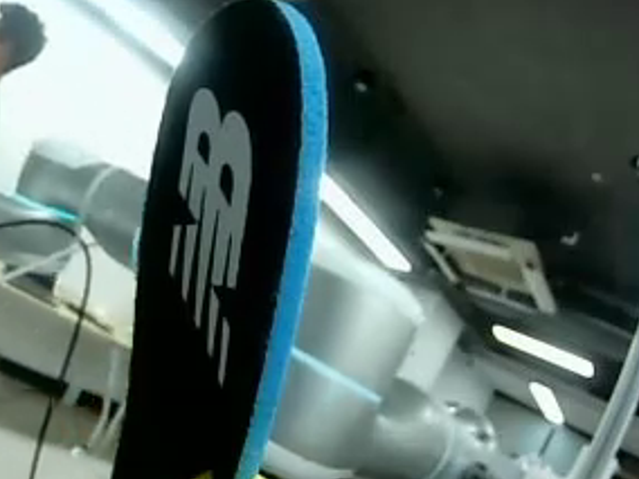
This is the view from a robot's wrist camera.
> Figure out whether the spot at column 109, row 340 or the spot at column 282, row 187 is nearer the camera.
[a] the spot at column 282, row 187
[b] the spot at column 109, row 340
[a] the spot at column 282, row 187
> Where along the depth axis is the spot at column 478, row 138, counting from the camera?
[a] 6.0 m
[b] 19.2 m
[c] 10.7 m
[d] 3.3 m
[d] 3.3 m
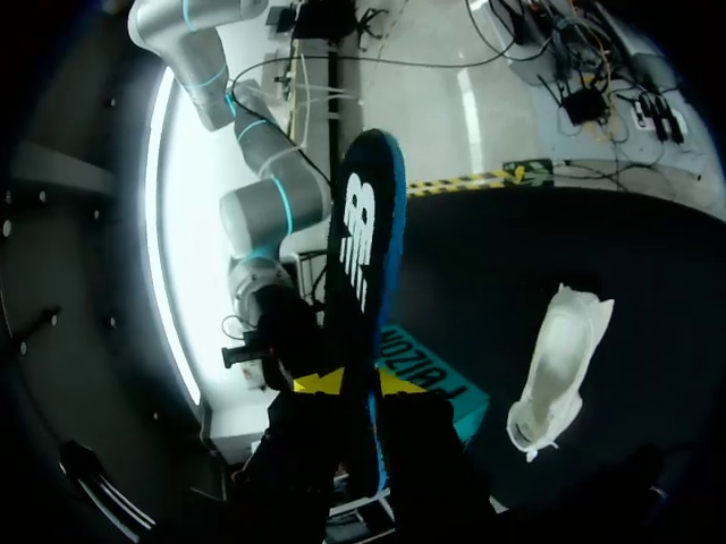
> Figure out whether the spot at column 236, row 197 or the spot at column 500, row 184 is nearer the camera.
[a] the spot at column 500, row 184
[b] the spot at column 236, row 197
[b] the spot at column 236, row 197
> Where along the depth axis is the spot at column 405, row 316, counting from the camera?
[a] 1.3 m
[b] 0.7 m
[b] 0.7 m
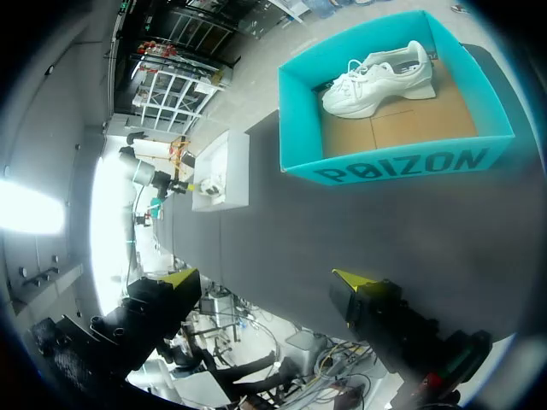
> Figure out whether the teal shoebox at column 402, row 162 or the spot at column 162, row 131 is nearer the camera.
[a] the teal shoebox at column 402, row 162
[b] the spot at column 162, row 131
[a] the teal shoebox at column 402, row 162
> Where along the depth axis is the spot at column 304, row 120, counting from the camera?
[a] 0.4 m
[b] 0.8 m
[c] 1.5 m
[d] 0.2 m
[a] 0.4 m
